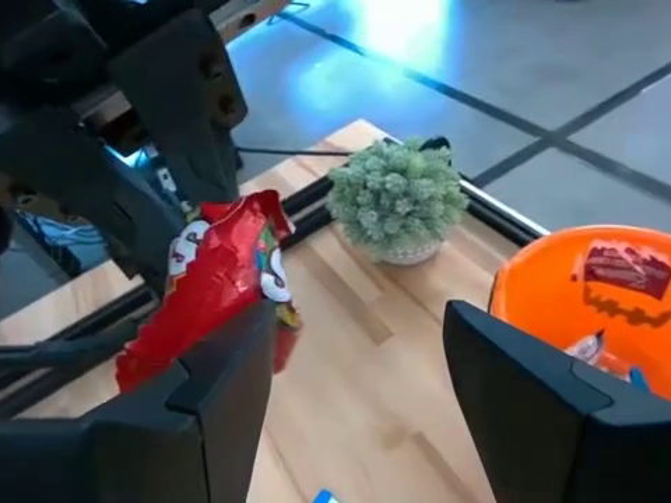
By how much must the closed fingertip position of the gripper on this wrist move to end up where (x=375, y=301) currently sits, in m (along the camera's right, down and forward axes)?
(0.038, 0.040, 0.424)

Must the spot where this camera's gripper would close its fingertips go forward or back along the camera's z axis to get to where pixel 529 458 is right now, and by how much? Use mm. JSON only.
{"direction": "back", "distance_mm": 38}

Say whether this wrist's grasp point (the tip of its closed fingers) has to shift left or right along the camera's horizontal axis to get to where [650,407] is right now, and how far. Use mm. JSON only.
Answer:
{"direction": "right", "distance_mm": 33}

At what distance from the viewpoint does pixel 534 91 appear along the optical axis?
2241 mm

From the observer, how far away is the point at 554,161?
1859 mm

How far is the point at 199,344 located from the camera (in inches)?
3.19

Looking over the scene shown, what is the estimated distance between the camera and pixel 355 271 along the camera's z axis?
57.1 cm

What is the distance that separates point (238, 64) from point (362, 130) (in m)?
2.97

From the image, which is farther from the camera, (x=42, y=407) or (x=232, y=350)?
(x=42, y=407)

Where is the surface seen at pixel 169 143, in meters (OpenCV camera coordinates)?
(-0.045, -0.029, 0.122)

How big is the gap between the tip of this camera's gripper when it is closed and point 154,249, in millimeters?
61

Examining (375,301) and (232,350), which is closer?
(232,350)

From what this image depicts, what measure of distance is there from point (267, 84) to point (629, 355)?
2.96 metres

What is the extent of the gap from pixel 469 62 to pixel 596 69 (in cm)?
66.2

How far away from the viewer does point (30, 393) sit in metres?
0.54

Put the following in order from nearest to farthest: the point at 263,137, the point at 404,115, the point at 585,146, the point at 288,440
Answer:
1. the point at 288,440
2. the point at 585,146
3. the point at 404,115
4. the point at 263,137

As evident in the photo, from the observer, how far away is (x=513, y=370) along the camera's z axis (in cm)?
7.5

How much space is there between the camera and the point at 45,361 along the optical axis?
1.688 feet

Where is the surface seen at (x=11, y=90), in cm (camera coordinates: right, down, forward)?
(-8.4, -4.2, 11.5)

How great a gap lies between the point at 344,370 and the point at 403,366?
0.202ft

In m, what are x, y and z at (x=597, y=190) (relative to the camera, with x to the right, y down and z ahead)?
(0.972, -0.226, 1.695)

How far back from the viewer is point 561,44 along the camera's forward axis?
247.3cm

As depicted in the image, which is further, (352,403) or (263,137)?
(263,137)

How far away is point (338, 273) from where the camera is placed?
0.57 m

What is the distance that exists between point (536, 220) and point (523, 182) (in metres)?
0.22

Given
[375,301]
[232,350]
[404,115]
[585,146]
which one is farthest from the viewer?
[404,115]

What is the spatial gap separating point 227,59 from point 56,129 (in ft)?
0.16
